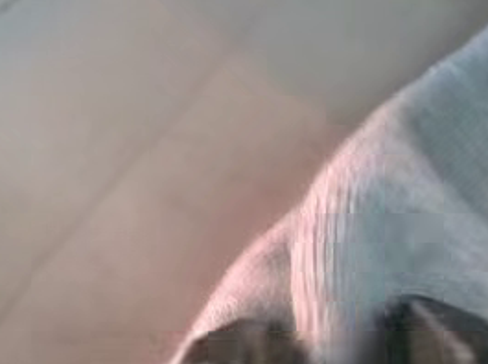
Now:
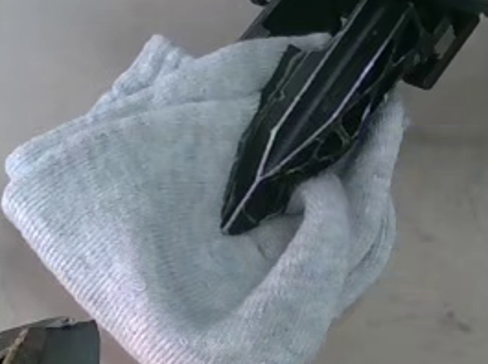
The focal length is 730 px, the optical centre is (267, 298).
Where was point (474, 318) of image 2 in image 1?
out of view
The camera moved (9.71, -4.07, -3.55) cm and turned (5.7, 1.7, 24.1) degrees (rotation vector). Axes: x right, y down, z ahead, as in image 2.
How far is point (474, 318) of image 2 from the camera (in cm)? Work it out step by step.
Match in image 1: out of view, so can't triangulate
Depth by eye ≈ 19.8 cm
